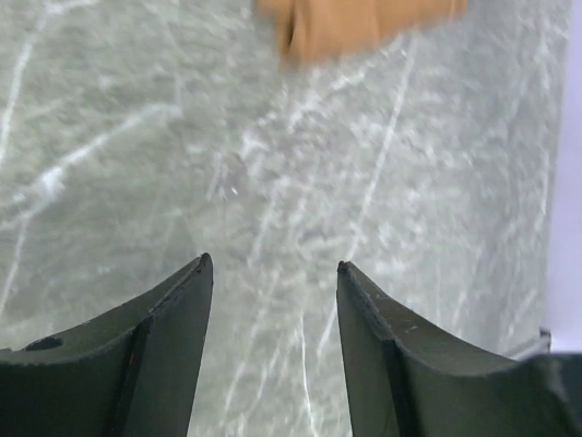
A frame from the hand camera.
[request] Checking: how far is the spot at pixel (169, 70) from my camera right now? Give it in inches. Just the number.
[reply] 10.9
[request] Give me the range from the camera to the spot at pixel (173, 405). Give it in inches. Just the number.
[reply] 4.1
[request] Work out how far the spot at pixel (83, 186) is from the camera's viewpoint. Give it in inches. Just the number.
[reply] 10.0
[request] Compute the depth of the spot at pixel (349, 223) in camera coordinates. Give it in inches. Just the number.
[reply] 15.6
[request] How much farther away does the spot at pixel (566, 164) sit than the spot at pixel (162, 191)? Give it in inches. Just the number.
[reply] 15.6
